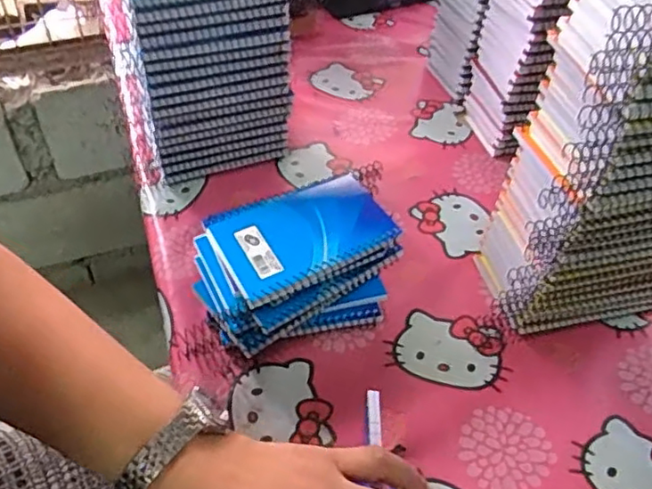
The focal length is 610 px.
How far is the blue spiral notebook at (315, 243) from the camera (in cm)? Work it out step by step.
Endpoints: (224, 270), (378, 204)
True size: about 13.2 cm
Size in the image = sqrt((378 - 224)^2 + (270 - 204)^2) = 168 px
Distance from the camera = focal length * true size / size in the image = 610 * 13.2 / 168 = 47.9 cm
